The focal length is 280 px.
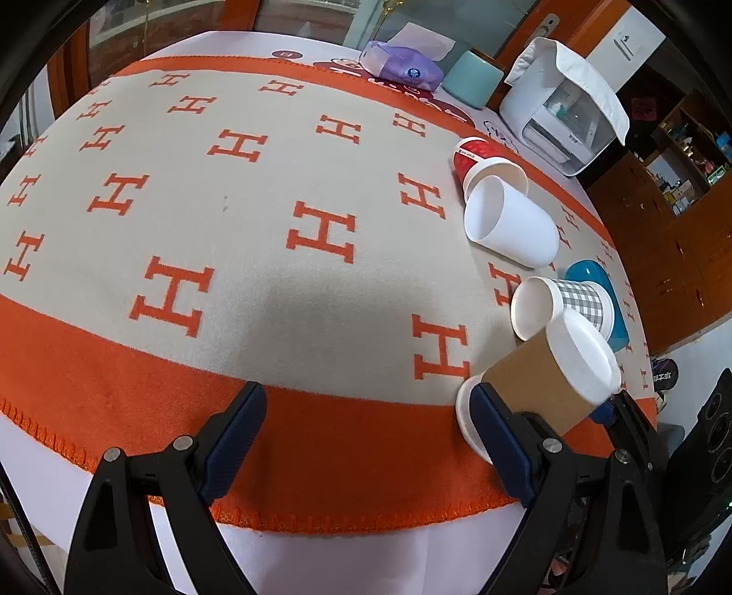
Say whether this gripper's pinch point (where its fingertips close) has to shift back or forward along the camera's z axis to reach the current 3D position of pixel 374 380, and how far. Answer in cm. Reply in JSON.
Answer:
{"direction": "forward", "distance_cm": 2.6}

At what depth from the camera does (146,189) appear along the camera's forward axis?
148mm

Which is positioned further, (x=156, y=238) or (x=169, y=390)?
(x=156, y=238)

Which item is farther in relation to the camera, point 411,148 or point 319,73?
point 319,73

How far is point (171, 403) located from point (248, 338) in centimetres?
5.6

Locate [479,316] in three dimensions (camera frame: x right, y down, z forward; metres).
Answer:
(0.089, 0.004, 0.205)

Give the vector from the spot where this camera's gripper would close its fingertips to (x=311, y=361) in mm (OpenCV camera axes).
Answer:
(-28, -7, 18)

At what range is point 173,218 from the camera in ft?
0.490

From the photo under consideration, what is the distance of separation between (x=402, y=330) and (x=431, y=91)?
20.21 inches

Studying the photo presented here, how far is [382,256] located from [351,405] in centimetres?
10.3

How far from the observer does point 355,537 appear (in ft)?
0.377

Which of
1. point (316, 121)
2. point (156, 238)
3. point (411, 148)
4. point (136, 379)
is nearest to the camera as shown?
point (136, 379)

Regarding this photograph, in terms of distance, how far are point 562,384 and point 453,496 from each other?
9.7cm

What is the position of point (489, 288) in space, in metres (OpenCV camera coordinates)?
(0.106, -0.019, 0.222)

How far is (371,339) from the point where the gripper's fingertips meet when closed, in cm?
4.0

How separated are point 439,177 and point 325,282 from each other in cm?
18.8

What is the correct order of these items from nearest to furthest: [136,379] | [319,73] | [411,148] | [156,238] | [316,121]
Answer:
[136,379] < [156,238] < [316,121] < [411,148] < [319,73]

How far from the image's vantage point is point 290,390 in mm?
138

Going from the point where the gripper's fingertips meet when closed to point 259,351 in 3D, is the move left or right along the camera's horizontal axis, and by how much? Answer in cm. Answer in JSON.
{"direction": "left", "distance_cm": 5.5}

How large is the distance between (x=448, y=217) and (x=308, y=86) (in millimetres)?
258

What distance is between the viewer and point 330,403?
0.143 m

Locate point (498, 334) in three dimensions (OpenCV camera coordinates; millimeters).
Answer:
(107, 19, 206)

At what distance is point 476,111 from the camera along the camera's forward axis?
46.9 cm

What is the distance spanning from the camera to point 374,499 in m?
0.128

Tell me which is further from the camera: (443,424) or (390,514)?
(443,424)

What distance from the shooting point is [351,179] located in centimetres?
21.7

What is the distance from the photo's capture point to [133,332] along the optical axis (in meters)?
0.116
